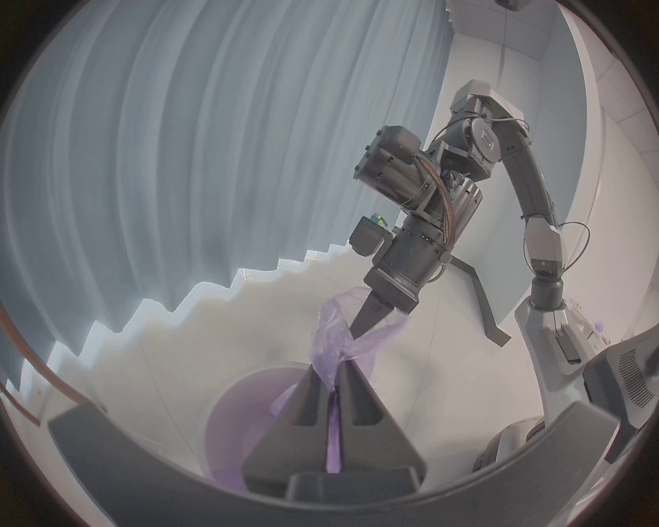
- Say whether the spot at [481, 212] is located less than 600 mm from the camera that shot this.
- No.
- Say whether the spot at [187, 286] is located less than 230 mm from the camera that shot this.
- No.
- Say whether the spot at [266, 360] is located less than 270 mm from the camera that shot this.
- No.
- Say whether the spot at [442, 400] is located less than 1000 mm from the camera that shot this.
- Yes.
